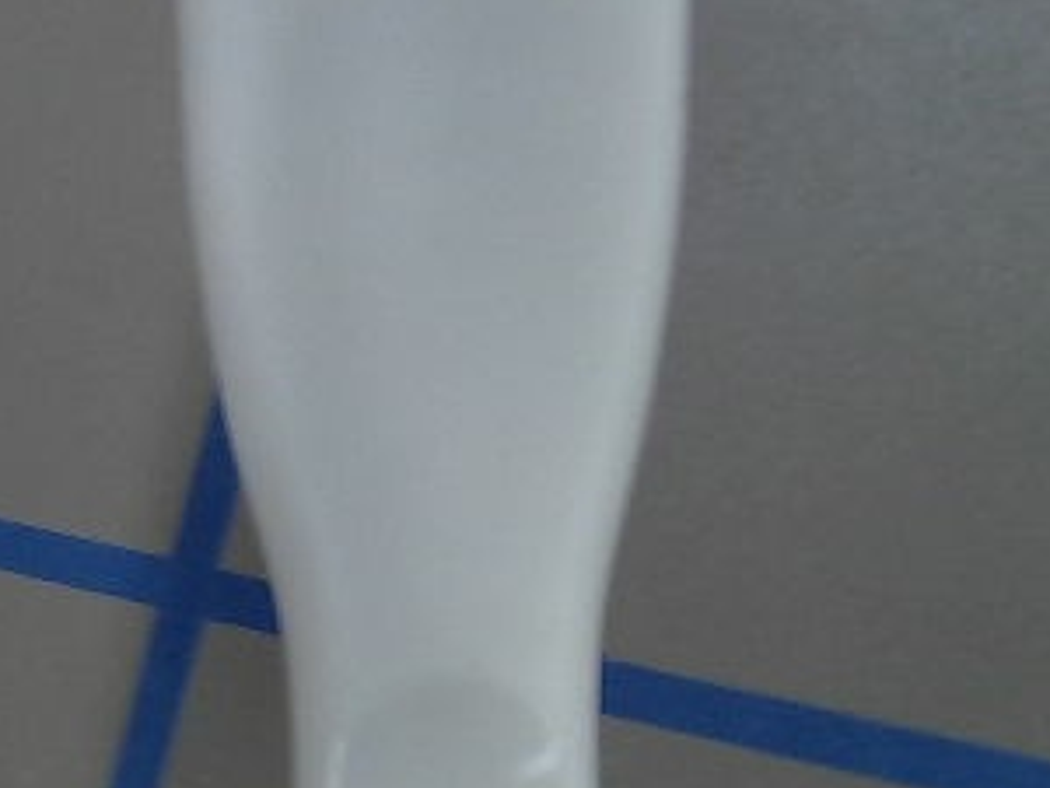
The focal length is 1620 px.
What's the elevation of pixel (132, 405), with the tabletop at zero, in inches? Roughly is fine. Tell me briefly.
Its height is 0 inches.
